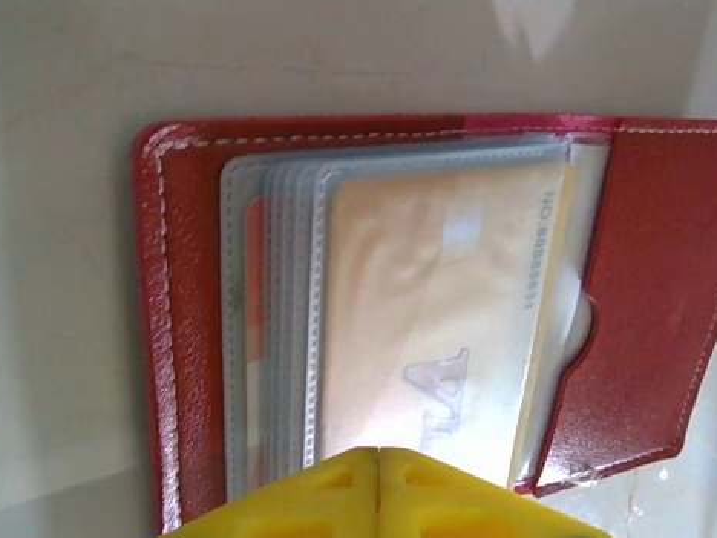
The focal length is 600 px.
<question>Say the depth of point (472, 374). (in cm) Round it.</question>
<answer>12 centimetres.</answer>
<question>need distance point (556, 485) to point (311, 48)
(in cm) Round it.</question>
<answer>14 centimetres.</answer>
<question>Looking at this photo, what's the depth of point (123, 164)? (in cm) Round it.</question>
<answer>8 centimetres.</answer>
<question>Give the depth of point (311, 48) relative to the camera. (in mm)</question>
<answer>90 millimetres.</answer>
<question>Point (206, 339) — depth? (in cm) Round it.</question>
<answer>9 centimetres.</answer>
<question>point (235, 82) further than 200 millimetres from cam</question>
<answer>No.</answer>
